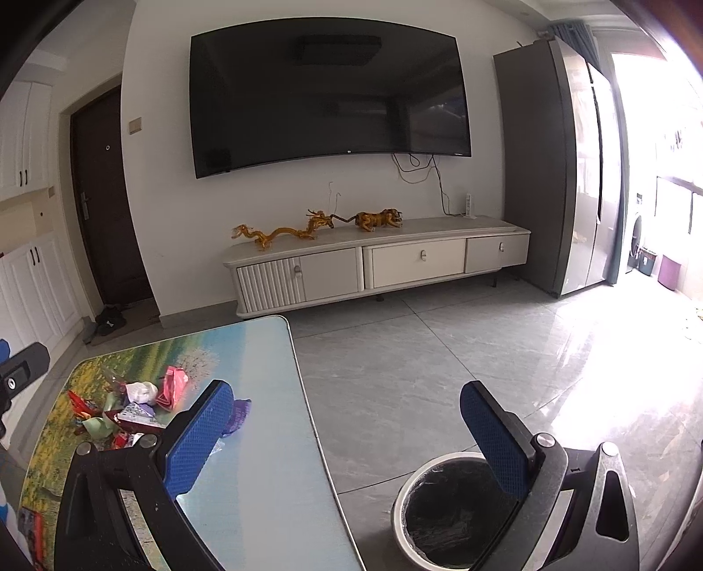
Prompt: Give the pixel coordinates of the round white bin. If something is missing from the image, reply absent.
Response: x=439, y=514

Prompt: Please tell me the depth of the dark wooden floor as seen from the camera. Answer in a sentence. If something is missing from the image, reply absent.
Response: absent

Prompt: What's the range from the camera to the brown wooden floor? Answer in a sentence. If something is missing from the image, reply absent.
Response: absent

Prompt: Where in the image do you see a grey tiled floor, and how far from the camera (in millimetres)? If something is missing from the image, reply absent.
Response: x=418, y=351, 1122 mm

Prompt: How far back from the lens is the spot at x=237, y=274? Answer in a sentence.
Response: The distance from the camera to the spot at x=237, y=274 is 1139 mm.

